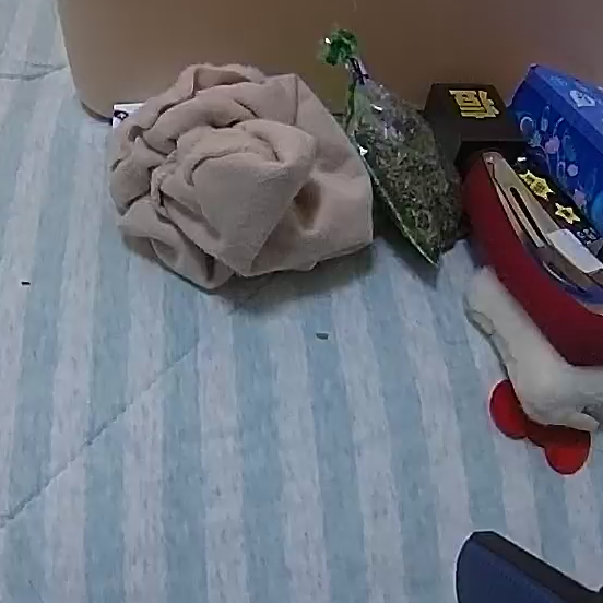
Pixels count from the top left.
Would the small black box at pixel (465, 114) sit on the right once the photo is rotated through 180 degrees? no
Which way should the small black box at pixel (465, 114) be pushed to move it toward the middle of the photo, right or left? left
